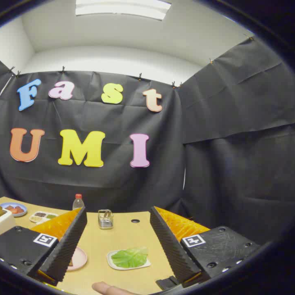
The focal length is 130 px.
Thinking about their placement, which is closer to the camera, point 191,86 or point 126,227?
point 126,227

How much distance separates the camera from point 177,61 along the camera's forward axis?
1.887 metres

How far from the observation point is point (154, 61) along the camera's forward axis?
5.442ft

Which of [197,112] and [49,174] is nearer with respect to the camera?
[49,174]

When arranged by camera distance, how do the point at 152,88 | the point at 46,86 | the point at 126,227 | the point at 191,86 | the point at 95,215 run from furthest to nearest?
the point at 152,88 > the point at 191,86 > the point at 46,86 > the point at 95,215 > the point at 126,227

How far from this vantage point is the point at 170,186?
1.090 meters

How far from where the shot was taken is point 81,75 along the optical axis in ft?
3.207

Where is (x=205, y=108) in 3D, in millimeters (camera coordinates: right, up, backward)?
(505, 374, -998)

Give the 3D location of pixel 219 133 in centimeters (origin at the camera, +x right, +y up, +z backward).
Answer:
(53.5, 11.8, -86.1)

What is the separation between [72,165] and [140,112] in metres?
0.765

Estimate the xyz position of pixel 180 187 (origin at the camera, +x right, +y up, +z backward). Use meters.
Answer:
(0.305, -0.404, -1.102)

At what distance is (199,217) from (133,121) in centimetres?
107.2

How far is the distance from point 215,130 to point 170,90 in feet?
2.528

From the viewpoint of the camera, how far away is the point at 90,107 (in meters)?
0.986

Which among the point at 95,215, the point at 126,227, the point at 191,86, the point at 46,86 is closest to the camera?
the point at 126,227

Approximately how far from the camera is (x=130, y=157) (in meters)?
1.046

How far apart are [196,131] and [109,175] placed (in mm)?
828

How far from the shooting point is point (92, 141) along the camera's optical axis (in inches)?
37.72

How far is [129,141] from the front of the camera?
3.520 ft

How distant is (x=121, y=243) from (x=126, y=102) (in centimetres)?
119.1

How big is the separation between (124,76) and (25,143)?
1.190m

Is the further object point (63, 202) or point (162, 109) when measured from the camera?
point (162, 109)

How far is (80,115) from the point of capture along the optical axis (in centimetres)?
94.0
